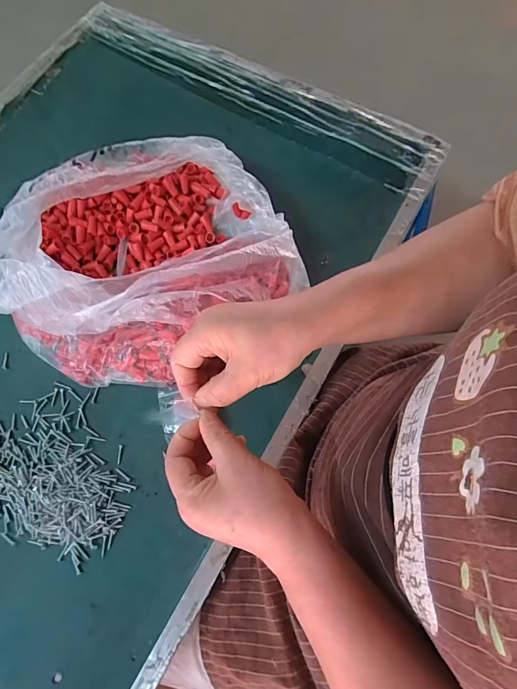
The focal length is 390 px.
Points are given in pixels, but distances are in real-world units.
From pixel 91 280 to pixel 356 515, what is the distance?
33.0 centimetres

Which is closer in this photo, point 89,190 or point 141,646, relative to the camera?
point 141,646

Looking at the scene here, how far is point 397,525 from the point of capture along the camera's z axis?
0.766 ft

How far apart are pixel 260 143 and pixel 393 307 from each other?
39.4cm

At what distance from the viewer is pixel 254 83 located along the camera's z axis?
2.118 feet

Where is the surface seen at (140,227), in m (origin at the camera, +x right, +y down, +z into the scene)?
(-0.149, -0.141, 0.497)

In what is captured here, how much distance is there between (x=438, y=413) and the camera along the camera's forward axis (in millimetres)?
231

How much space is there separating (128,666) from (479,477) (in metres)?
0.350

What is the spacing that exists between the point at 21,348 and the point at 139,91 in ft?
1.408

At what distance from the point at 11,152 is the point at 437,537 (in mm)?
678

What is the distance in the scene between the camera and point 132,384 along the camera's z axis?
0.421 metres

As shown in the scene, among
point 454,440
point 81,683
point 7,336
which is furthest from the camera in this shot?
point 7,336

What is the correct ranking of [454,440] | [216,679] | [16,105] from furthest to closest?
[16,105]
[216,679]
[454,440]

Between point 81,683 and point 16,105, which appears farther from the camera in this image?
point 16,105

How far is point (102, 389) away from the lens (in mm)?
420

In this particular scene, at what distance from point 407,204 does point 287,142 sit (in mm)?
189

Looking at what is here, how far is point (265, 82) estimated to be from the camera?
0.646 metres

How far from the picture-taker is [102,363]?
1.342 feet

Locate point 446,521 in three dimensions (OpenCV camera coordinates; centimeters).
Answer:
(9.9, 9.5, 20.2)

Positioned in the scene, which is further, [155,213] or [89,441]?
[155,213]

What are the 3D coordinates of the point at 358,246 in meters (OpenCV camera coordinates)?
(0.127, -0.121, 0.544)

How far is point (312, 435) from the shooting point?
41.4 cm

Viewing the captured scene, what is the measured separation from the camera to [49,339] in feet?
1.365
